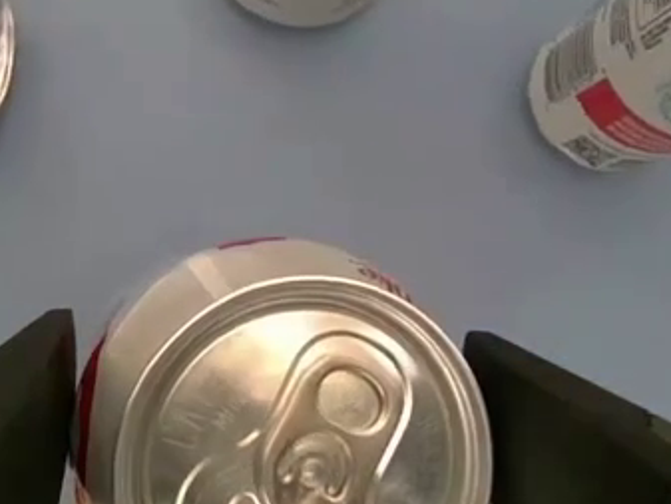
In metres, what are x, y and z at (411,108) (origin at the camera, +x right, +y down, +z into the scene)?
(0.026, -0.052, 0.244)

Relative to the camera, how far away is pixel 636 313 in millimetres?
249

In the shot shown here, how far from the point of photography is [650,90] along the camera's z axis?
197 mm

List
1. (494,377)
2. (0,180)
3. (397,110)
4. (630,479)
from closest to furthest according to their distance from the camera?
(630,479), (494,377), (0,180), (397,110)

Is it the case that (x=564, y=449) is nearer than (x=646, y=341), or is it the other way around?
(x=564, y=449)

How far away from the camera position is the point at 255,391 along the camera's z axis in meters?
0.080

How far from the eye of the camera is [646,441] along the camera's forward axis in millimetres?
73

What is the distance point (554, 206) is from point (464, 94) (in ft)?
0.168

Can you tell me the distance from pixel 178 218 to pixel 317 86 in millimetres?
70

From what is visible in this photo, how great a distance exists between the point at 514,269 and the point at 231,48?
0.128m

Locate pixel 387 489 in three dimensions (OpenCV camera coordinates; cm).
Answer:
(0.6, 3.1, 8.6)

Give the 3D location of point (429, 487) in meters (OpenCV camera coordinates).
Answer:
(0.012, 0.031, 0.088)

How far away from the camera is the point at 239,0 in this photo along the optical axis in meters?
0.230

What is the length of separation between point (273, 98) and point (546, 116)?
0.094 meters

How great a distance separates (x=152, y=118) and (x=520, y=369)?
173mm

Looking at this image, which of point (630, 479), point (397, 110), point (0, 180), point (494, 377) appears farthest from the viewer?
point (397, 110)

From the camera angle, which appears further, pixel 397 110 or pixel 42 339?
pixel 397 110

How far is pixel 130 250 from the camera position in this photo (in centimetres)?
21.9

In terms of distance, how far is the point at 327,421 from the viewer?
0.083 metres

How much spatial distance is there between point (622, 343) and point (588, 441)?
183 millimetres

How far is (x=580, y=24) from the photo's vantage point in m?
0.224

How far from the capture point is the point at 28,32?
8.73 inches

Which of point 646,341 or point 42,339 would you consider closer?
point 42,339
